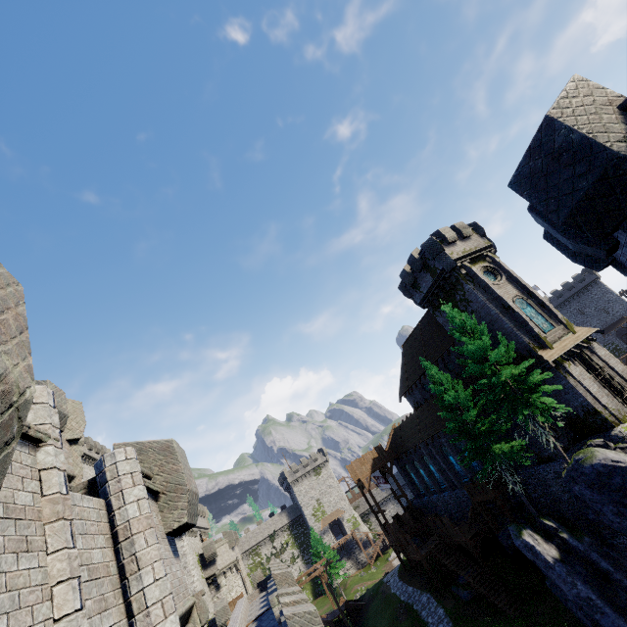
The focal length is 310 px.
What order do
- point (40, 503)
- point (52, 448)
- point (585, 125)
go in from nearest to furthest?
point (40, 503) → point (52, 448) → point (585, 125)

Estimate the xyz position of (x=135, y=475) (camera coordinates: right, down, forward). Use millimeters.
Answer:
(-3190, 2909, 5625)

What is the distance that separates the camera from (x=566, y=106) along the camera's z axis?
4832 mm

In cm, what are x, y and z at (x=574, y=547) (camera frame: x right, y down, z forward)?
(1720, 1540, 2066)

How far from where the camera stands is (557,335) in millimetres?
26047

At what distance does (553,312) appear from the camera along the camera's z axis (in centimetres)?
2709

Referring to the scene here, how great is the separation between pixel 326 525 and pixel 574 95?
76682 millimetres

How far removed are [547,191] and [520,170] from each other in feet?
1.95

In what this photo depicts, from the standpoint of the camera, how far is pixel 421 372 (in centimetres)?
3791

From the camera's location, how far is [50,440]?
3.23 m

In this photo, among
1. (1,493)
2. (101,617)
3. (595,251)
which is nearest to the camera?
(1,493)

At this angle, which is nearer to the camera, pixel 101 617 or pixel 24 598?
pixel 24 598

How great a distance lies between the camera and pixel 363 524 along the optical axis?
2645 inches

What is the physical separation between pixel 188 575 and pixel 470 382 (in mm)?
36486

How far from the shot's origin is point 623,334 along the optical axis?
2501 inches

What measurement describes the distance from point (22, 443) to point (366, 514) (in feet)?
266

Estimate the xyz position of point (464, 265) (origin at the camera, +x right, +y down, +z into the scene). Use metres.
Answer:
(14.13, -4.44, 29.27)

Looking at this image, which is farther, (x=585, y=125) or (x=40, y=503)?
(x=585, y=125)

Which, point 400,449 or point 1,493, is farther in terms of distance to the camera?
point 400,449

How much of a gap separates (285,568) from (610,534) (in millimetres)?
21882

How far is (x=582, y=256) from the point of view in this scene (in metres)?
9.03

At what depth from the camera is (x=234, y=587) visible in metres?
38.8

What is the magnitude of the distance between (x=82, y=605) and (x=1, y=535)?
3.42 ft
